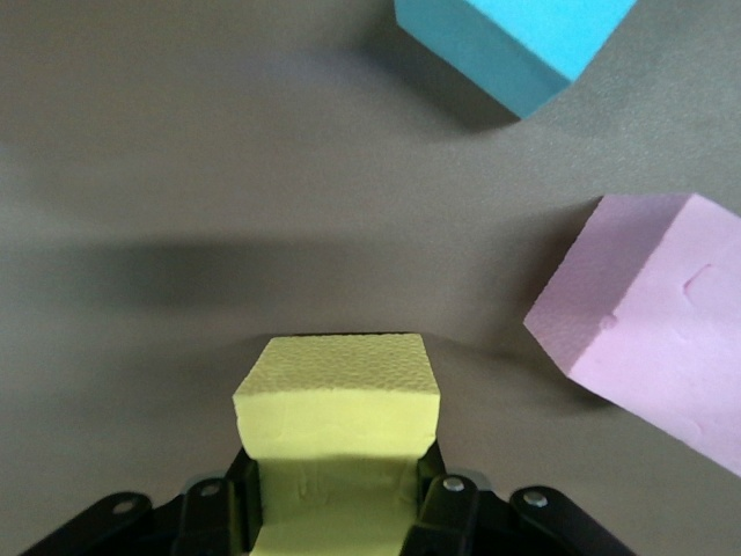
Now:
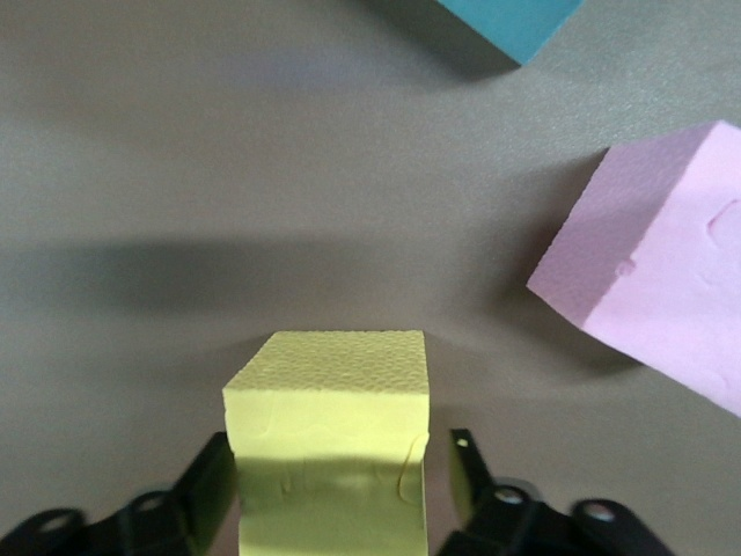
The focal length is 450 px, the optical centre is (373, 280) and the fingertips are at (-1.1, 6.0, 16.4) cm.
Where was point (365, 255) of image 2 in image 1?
[368, 272]
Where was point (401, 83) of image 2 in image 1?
[408, 133]
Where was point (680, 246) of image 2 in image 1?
[659, 304]
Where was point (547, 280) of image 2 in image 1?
[541, 321]
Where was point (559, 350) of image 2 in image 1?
[553, 383]
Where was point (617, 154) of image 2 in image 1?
[609, 205]
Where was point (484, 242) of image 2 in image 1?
[484, 281]
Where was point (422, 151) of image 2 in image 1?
[426, 195]
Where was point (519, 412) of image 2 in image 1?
[514, 439]
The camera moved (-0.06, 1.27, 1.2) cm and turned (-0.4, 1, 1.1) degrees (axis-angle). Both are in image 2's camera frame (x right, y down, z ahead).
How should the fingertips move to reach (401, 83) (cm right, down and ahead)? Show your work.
In image 1: (408, 133)
Lens distortion: small
With the camera's turn undone = (408, 133) rotated by (0.4, -1, -1.1) degrees = (397, 129)
Disparity in y = 129 − 83 = 46 px
Pixels from centre = 129 − 280 = -151 px
Depth = (focal length × move down − pixels from centre × move ahead) / disparity = (450 × 1.27 − (-151) × 1.2) / 46 = (571.5 − (-181.2)) / 46 = 752.7 / 46 = 16.4 cm
Right of the camera = (x − centre x) × depth / focal length = (401 − 373) × 16.4 / 450 = 1.0 cm
Down from the camera = (y − centre y) × depth / focal length = (83 − 280) × 16.4 / 450 = -7.2 cm
From the fingertips = (right, down, depth) − fingertips = (1.0, -7.2, 16.4) − (-1.1, 6.0, 16.4) = (2.1, -13.2, 0.0) cm
Would the fingertips close on that exact spot? no
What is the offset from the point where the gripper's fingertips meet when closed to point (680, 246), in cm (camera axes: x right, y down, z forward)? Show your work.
In image 1: (659, 304)
Lens distortion: small
With the camera's turn undone = (659, 304) rotated by (0.4, -1, -1.1) degrees = (648, 295)
Disparity in y = 295 − 246 = 49 px
Pixels from centre = 295 − 280 = 15 px
Depth = (focal length × move down − pixels from centre × move ahead) / disparity = (450 × 1.27 − 15 × 1.2) / 49 = (571.5 − 18) / 49 = 553.5 / 49 = 11.3 cm
Right of the camera = (x − centre x) × depth / focal length = (680 − 373) × 11.3 / 450 = 7.7 cm
Down from the camera = (y − centre y) × depth / focal length = (246 − 280) × 11.3 / 450 = -0.9 cm
From the fingertips = (right, down, depth) − fingertips = (7.7, -0.9, 11.3) − (-1.1, 6.0, 16.4) = (8.8, -6.9, -5.1) cm
Would the fingertips close on that exact spot? no
